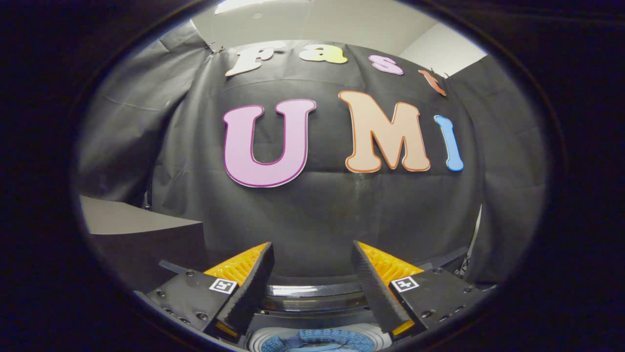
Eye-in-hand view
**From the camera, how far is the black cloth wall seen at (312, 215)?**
About 42.1 centimetres.

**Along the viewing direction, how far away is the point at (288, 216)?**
About 42.1 centimetres.

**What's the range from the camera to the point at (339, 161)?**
About 43.2 centimetres.

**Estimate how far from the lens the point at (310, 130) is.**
About 43.7 centimetres.

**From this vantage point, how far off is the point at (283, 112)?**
About 43.8 centimetres.

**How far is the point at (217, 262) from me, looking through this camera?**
About 40.1 centimetres.

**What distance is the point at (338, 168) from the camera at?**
About 43.1 centimetres.

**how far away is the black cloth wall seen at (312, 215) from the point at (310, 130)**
About 27.3 centimetres.

